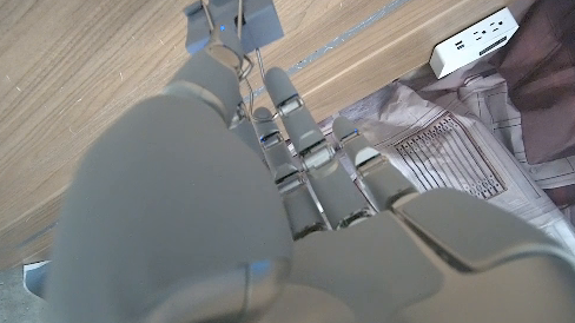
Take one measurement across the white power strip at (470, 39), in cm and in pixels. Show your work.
Real size: about 6.2 cm
Opposite edges: (465, 30), (480, 56)
Size in pixels = sqrt((480 - 465)^2 + (56 - 30)^2) = 30 px
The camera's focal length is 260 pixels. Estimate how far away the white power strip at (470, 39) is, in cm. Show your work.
Depth = focal length * real size / size in pixels = 260 * 6.2 / 30 = 53.7 cm
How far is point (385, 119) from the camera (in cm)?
64.3
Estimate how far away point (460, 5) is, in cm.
44.7
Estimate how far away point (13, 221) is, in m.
0.544
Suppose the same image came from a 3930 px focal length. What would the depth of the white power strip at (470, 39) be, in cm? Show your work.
Depth = focal length * real size / size in pixels = 3930 * 6.2 / 30 = 812.2 cm
